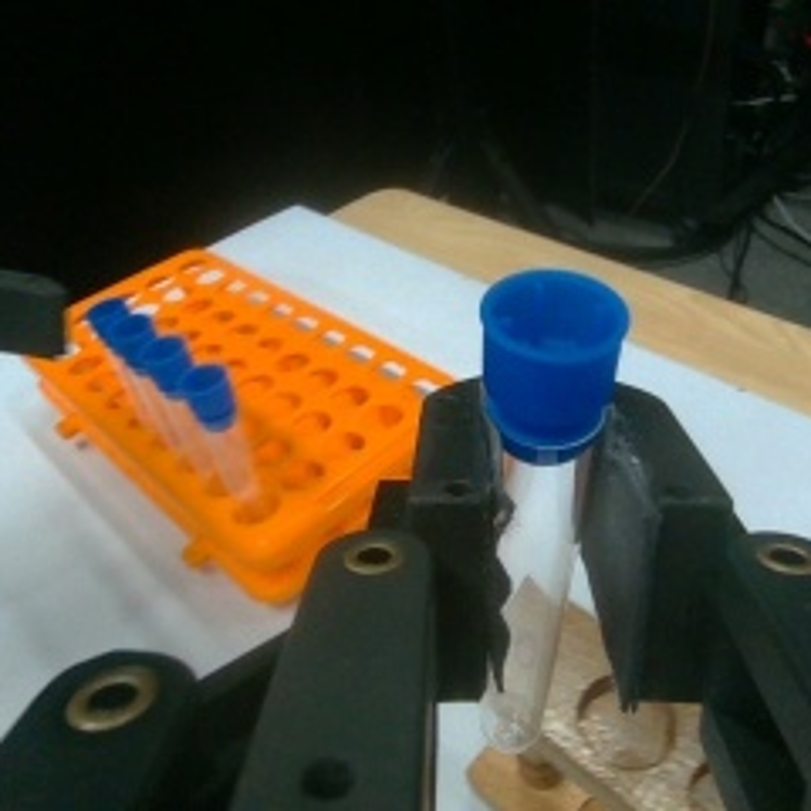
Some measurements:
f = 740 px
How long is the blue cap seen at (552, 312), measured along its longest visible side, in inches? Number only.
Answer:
0.8
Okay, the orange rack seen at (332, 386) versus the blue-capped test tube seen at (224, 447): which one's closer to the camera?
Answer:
blue-capped test tube
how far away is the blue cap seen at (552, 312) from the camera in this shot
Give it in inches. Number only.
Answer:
2.9
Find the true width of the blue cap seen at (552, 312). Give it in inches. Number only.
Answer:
0.5
